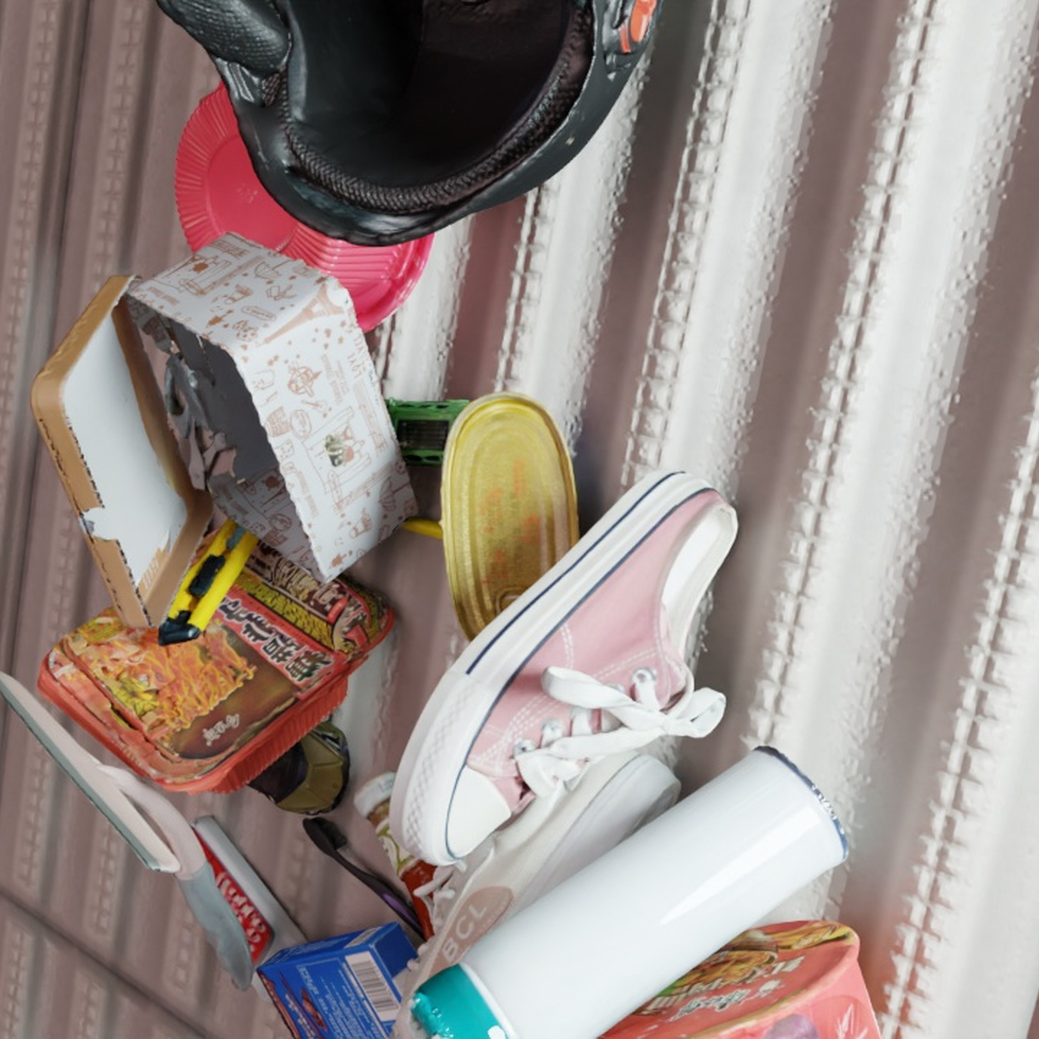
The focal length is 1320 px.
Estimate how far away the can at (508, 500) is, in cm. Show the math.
Edge pixels: (476, 398), (502, 611)
Actual span across the line of sight: about 11.9 cm
Span in the image = sqrt((502 - 476)^2 + (611 - 398)^2) = 215 px
Distance from the camera = focal length * actual span / span in the image = 1320 * 11.9 / 215 = 73.1 cm
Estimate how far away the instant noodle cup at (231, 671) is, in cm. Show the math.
Edge pixels: (143, 777), (344, 576)
Actual span across the line of sight: about 18.0 cm
Span in the image = sqrt((344 - 143)^2 + (777 - 576)^2) = 284 px
Distance from the camera = focal length * actual span / span in the image = 1320 * 18.0 / 284 = 83.7 cm
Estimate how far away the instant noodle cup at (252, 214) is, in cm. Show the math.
Edge pixels: (179, 141), (404, 303)
Actual span across the line of sight: about 17.0 cm
Span in the image = sqrt((404 - 179)^2 + (303 - 141)^2) = 277 px
Distance from the camera = focal length * actual span / span in the image = 1320 * 17.0 / 277 = 81.0 cm
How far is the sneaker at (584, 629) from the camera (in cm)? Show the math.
Edge pixels: (400, 838), (737, 517)
Actual span across the line of sight: about 22.8 cm
Span in the image = sqrt((737 - 400)^2 + (838 - 517)^2) = 465 px
Distance from the camera = focal length * actual span / span in the image = 1320 * 22.8 / 465 = 64.7 cm
